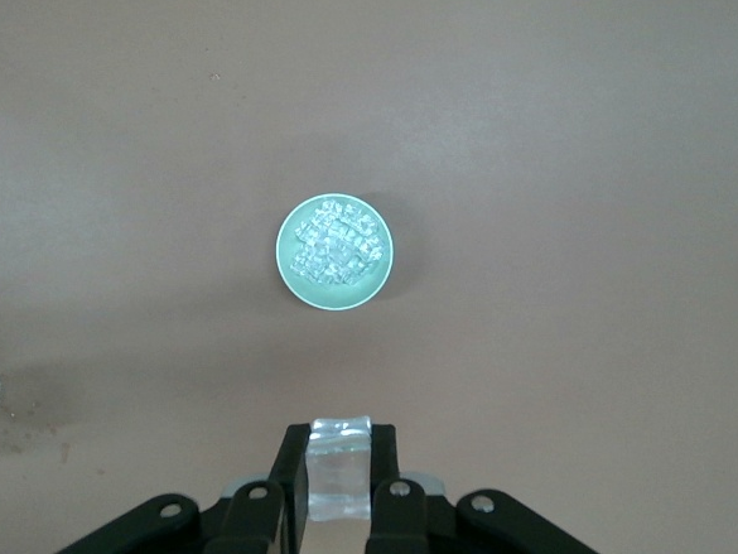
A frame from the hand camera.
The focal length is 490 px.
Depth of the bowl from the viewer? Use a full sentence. The bowl has a depth from the camera of 58.5 centimetres.
